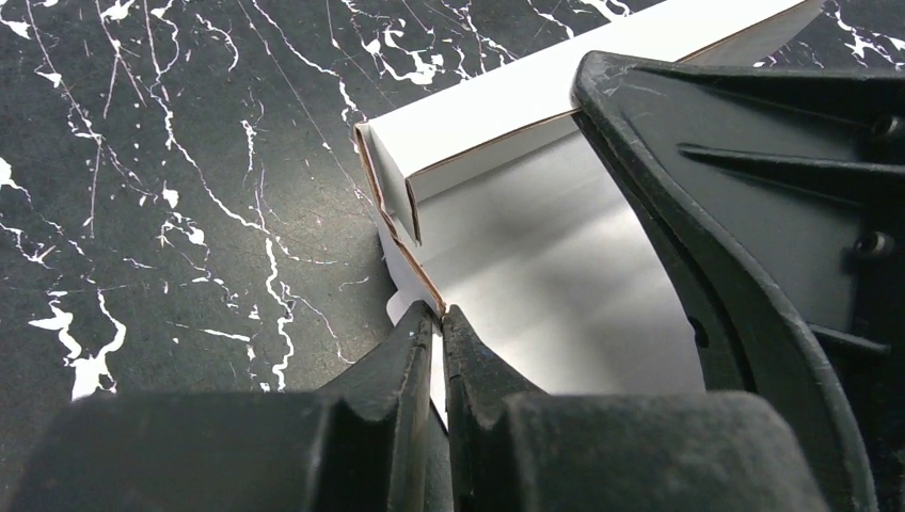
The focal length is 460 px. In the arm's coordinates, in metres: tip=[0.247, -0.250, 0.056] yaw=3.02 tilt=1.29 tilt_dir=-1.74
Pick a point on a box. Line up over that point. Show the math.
Box: at (513, 240)
Where the gripper would land: (421, 344)
Offset right in the image ≈ 0.039 m
Offset up in the image ≈ 0.045 m
Image right, in the arm's axes = (cos(yaw), sin(yaw)) = (cos(3.02), sin(3.02)) = (-0.993, 0.121)
Image up, in the arm's axes = (-sin(yaw), cos(yaw)) = (-0.121, -0.993)
Move = offset right × image right + offset up × image up = 0.039 × (-0.993, 0.121) + 0.045 × (-0.121, -0.993) = (-0.044, -0.040) m
New position = tip + move = (0.247, -0.250) + (-0.044, -0.040) = (0.203, -0.290) m
Length of the move = √((-0.044)² + (-0.040)²) = 0.059 m
Lined up before moving (within 0.02 m)? 0.059 ≥ 0.02, so no
